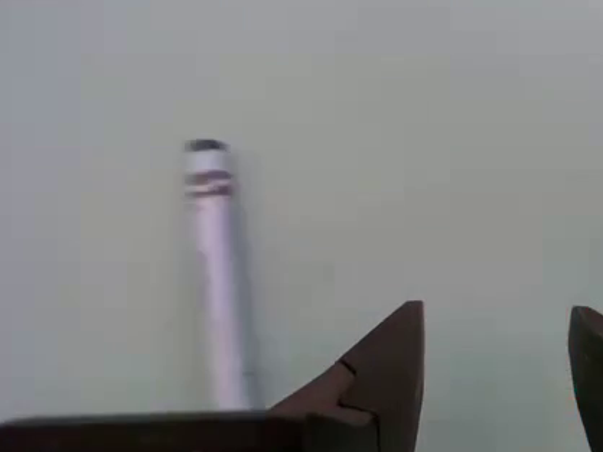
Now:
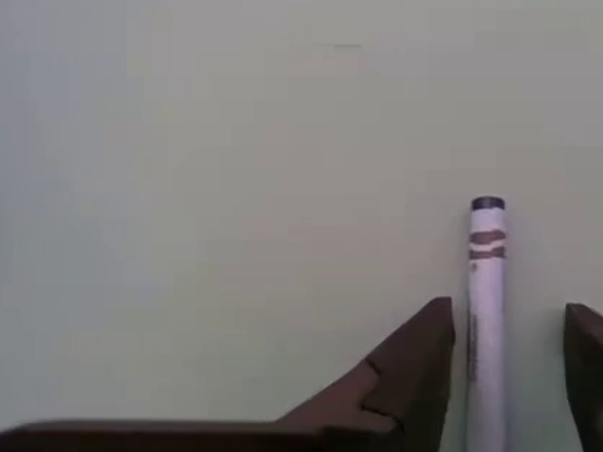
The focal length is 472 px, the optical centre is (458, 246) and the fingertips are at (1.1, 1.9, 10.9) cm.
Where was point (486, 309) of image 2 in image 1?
[211, 246]
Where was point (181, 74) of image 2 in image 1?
out of view
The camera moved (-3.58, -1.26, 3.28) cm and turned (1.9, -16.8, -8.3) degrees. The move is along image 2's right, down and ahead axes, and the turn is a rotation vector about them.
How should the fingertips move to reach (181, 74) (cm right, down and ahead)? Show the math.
Same point in image 1: out of view, so can't triangulate
Depth by eye ~ 11.2 cm
Right of the camera = (x - centre x) * depth / focal length = (181 - 458) * 11.2 / 472 = -6.6 cm
Down from the camera = (y - centre y) * depth / focal length = (74 - 246) * 11.2 / 472 = -4.1 cm
From the fingertips = (right, down, depth) - fingertips = (-6.6, -4.1, 11.2) - (1.1, 1.9, 10.9) = (-7.7, -6.0, 0.3) cm
Would the fingertips close on that exact spot? no
